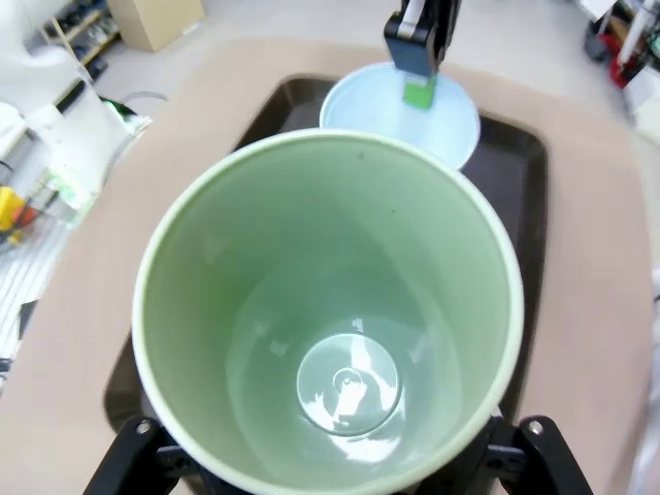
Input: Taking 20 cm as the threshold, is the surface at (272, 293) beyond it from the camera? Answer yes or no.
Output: No
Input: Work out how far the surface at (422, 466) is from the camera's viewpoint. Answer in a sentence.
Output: The distance from the camera to the surface at (422, 466) is 2.3 in.
